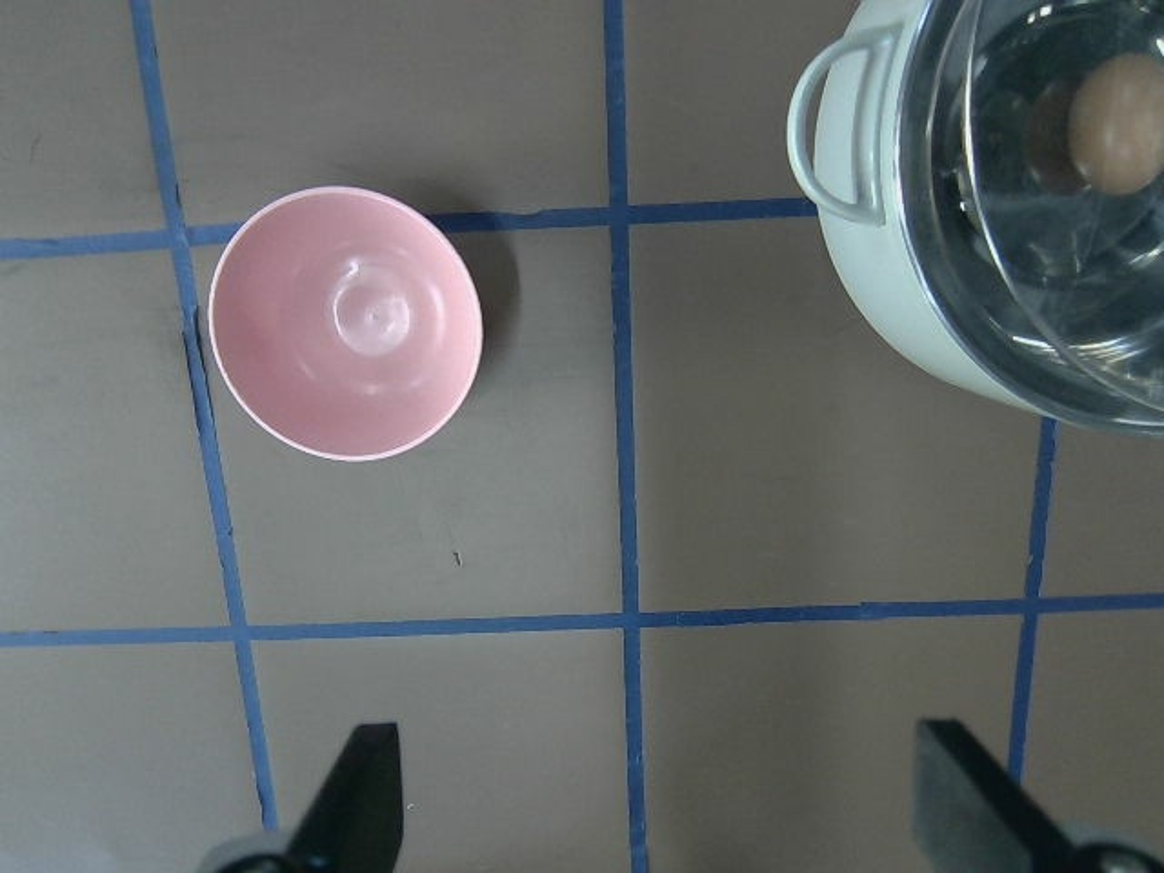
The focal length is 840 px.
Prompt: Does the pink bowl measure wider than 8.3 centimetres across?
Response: Yes

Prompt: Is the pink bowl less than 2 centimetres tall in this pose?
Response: No

